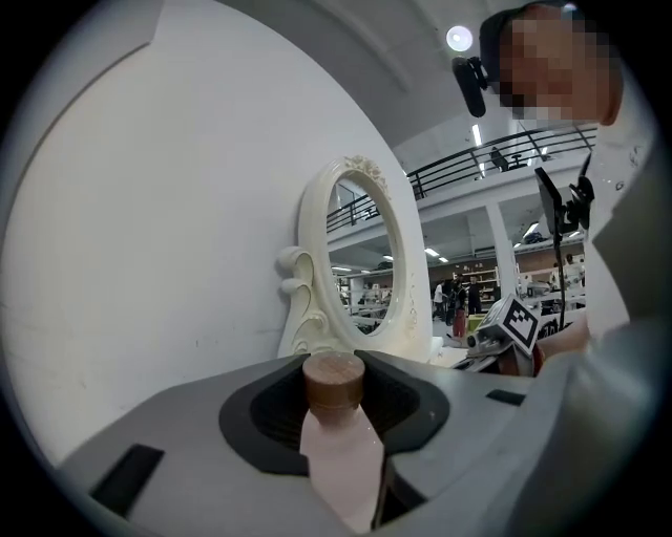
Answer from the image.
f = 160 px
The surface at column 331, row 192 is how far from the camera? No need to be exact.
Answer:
approximately 39 cm
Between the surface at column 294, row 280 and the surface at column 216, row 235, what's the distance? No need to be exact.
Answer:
approximately 17 cm
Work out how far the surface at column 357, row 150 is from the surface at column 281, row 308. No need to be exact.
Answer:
approximately 79 cm
